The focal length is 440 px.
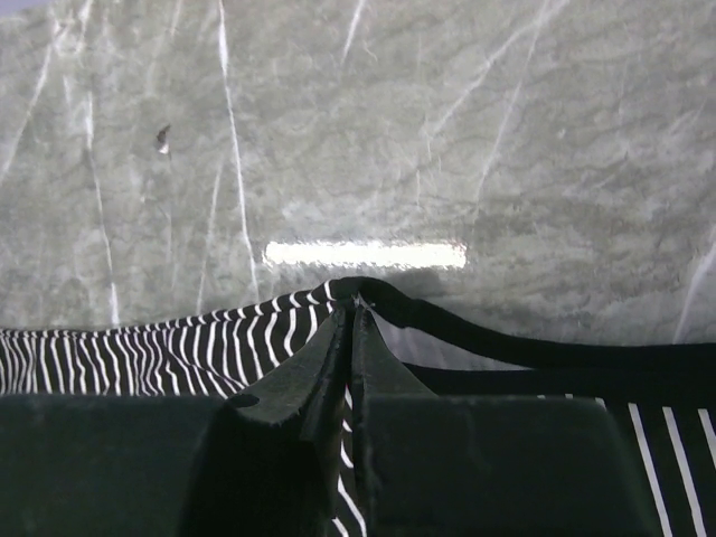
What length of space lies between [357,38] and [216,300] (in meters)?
0.138

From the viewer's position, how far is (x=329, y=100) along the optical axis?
191mm

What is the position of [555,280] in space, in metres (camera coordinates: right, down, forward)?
(0.068, 0.005, 0.159)

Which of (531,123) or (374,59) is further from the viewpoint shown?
(374,59)

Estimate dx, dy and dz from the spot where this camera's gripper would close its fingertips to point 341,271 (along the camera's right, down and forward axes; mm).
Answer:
(-6, -16, 42)

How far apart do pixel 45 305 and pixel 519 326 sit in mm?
280

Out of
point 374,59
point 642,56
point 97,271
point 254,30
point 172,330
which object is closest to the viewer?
point 642,56

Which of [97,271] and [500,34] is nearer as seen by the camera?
[500,34]

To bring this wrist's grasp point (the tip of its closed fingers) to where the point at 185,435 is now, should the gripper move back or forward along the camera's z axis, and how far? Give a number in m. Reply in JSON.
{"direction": "back", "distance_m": 0.114}

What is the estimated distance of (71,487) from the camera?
3.0cm

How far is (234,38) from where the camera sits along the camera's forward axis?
0.684 ft

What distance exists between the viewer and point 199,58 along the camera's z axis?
0.713 ft

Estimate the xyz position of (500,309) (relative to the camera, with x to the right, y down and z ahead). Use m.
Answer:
(0.051, 0.016, 0.167)

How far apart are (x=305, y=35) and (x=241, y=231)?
0.093 m

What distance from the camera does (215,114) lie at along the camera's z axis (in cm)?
21.5

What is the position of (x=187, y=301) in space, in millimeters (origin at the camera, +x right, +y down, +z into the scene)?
(-93, 18, 226)

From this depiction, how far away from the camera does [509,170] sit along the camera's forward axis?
0.536 ft

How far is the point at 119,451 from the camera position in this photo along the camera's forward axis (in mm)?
31

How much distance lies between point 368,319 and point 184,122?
15.7 centimetres

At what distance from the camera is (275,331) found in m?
0.206

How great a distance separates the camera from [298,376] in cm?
8.9

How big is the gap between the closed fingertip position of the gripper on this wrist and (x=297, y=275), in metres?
0.059

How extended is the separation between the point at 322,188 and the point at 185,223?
0.266ft

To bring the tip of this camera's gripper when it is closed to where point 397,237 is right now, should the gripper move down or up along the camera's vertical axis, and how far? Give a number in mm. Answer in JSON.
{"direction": "up", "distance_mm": 30}

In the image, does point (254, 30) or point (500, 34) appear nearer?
point (500, 34)

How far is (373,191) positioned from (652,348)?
0.384 ft

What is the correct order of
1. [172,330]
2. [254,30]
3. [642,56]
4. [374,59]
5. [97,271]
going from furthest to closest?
[97,271], [172,330], [254,30], [374,59], [642,56]
